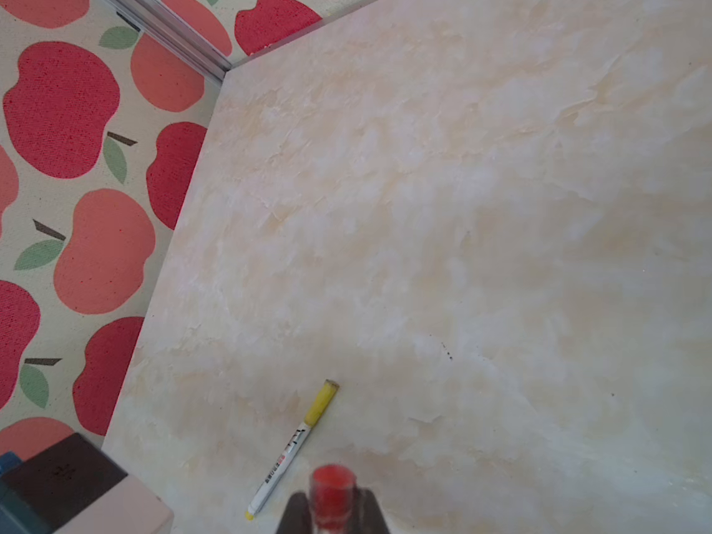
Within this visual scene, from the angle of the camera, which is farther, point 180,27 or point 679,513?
point 180,27

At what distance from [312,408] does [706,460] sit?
0.832 ft

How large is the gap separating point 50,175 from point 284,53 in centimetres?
37.8

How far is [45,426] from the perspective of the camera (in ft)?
1.934

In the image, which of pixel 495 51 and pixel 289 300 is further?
pixel 289 300

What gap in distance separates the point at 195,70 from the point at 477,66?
56.8 centimetres

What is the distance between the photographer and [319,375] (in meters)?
0.377

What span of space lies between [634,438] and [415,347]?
0.465ft

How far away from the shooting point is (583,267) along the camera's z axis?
27.1 cm

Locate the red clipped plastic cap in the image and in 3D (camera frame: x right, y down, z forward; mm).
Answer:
[332, 485], at (-5, 41, 83)

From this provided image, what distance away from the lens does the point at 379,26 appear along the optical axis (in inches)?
18.85

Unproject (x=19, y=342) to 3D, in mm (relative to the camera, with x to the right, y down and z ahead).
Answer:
(-478, 100, 560)

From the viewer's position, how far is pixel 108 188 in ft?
2.101

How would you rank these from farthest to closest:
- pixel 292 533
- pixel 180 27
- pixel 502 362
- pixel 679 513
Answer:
pixel 180 27
pixel 502 362
pixel 679 513
pixel 292 533

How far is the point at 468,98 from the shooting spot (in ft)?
1.208

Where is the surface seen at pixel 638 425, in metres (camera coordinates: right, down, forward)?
(0.148, 0.079, 0.230)

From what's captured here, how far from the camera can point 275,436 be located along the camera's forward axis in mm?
388

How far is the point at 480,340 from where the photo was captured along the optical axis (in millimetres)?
297
